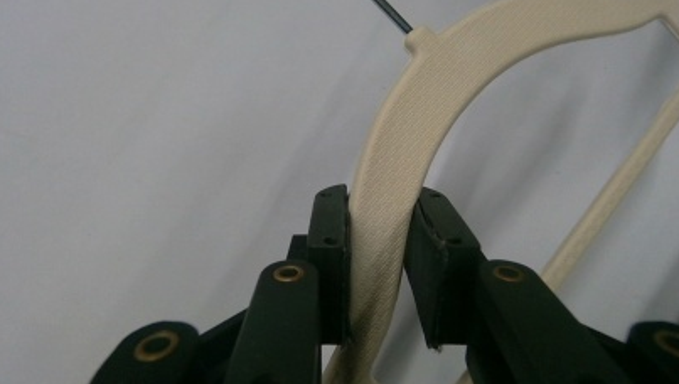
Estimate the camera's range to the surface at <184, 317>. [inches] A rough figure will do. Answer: 6 inches.
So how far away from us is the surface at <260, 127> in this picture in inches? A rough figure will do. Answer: 7 inches.
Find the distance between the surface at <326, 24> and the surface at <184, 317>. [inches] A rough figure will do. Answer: 6 inches.
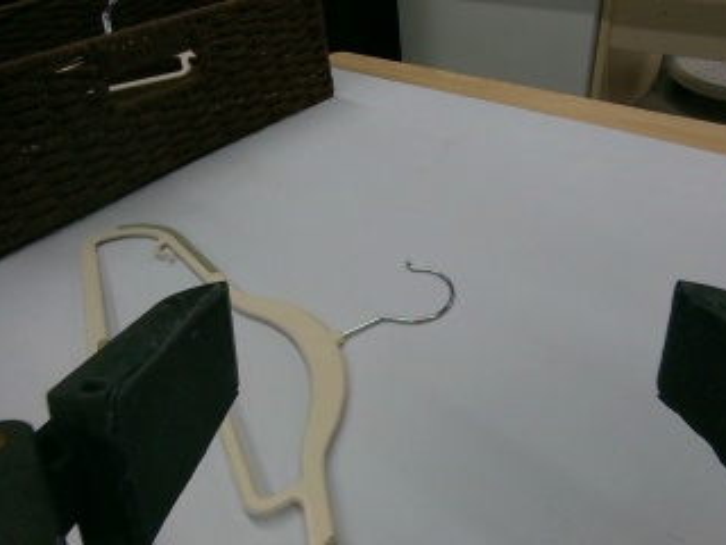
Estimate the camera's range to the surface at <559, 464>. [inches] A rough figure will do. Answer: 8 inches.
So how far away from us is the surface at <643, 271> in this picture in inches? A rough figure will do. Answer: 11 inches.
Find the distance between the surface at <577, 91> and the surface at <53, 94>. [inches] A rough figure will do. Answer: 56 inches.
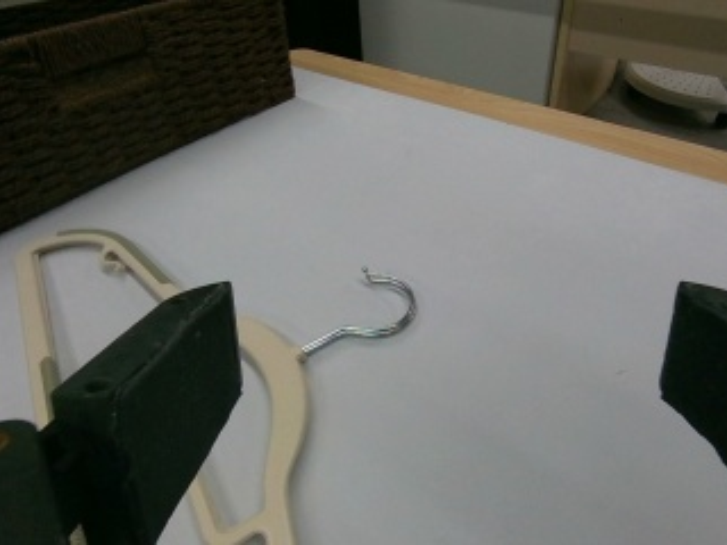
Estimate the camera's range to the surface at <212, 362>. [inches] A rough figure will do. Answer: 3 inches.
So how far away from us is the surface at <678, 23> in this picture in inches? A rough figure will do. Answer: 46 inches.
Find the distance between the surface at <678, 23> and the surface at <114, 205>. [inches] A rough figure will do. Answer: 54 inches.
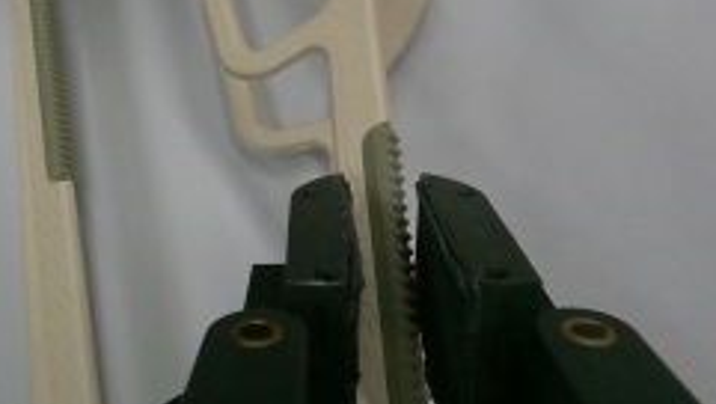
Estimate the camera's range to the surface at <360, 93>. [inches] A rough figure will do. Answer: 4 inches.
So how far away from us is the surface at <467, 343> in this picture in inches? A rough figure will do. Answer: 3 inches.
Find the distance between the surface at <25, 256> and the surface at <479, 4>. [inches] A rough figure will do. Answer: 6 inches.
